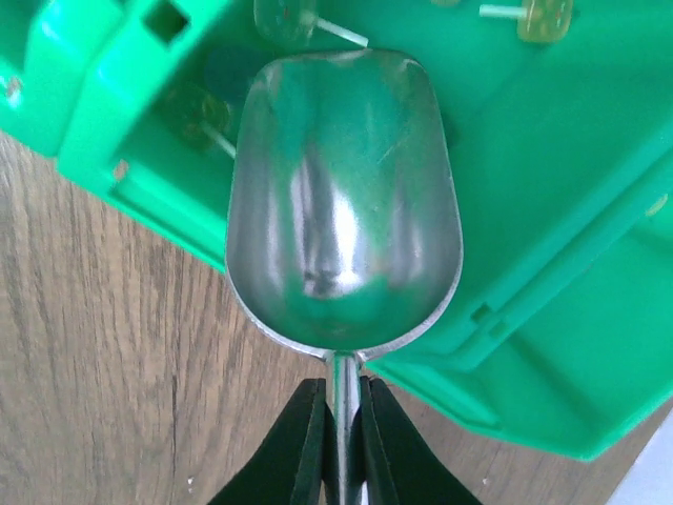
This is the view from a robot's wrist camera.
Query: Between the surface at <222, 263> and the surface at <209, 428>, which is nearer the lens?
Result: The surface at <222, 263>.
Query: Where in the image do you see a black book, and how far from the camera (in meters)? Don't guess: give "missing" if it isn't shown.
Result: missing
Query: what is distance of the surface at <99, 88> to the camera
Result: Approx. 0.078 meters.
